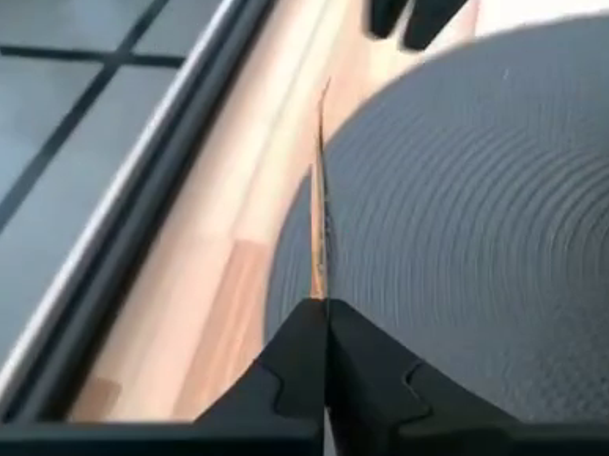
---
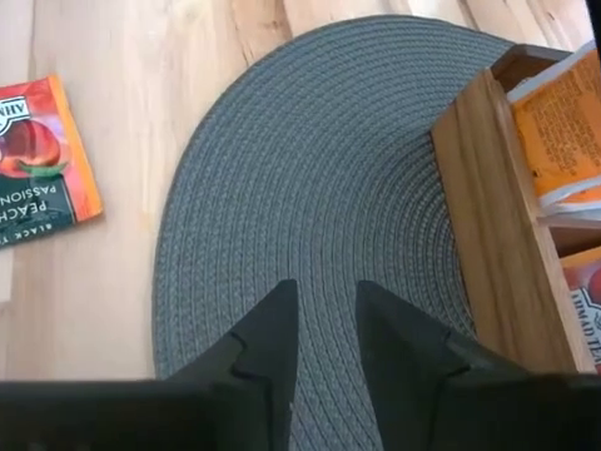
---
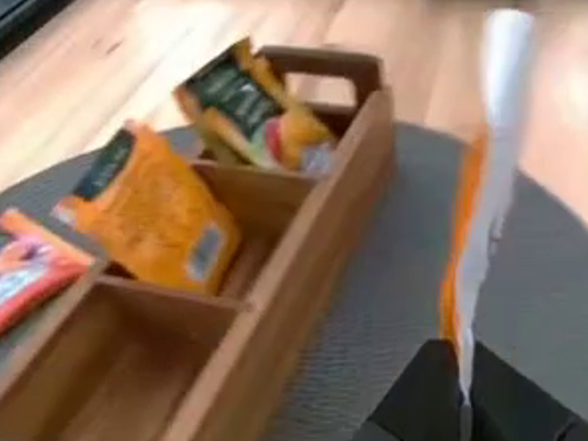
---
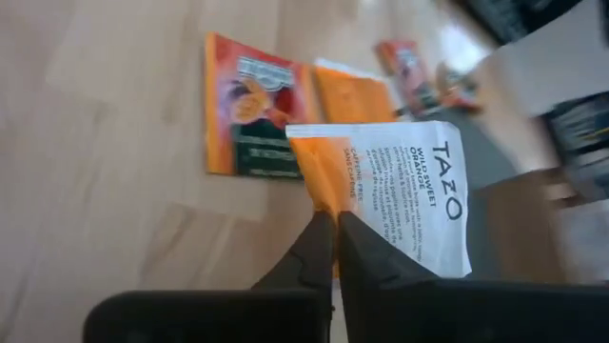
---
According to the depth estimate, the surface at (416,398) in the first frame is 0.064m from the camera.
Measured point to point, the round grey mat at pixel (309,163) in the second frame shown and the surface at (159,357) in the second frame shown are 0.114m apart.
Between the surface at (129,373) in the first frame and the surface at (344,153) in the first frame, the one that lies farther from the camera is the surface at (344,153) in the first frame.
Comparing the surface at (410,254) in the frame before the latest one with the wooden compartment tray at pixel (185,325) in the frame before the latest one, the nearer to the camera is the wooden compartment tray at pixel (185,325) in the frame before the latest one.
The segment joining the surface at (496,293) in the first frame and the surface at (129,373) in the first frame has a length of 0.149m.
